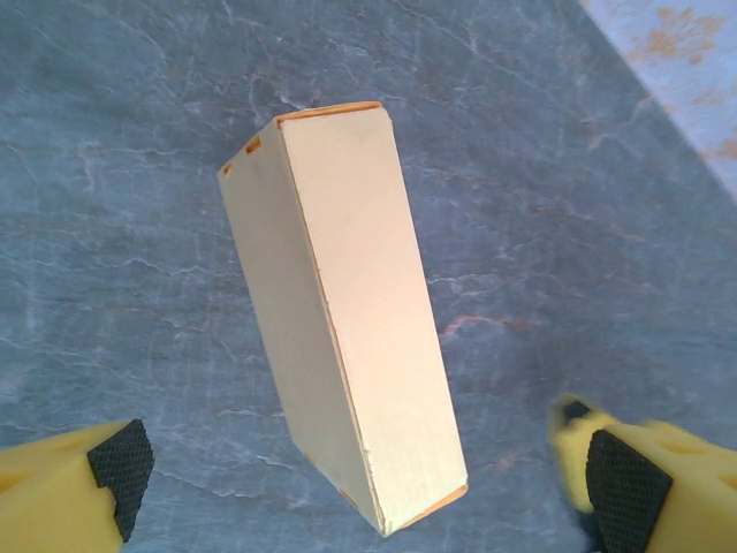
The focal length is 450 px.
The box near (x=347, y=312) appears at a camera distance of 15.2 cm.
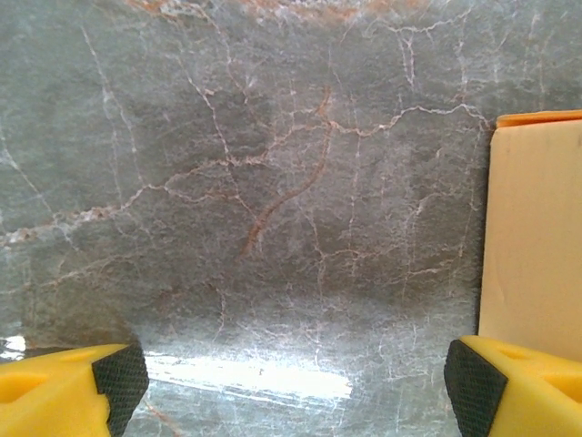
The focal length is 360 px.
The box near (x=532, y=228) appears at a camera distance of 8.6 cm.
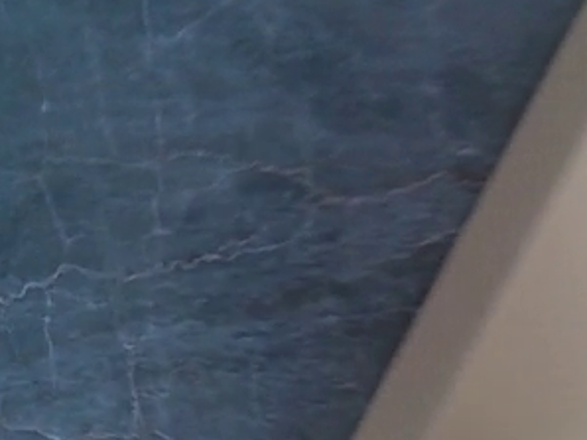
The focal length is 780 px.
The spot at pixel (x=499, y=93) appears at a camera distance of 14.7 cm.
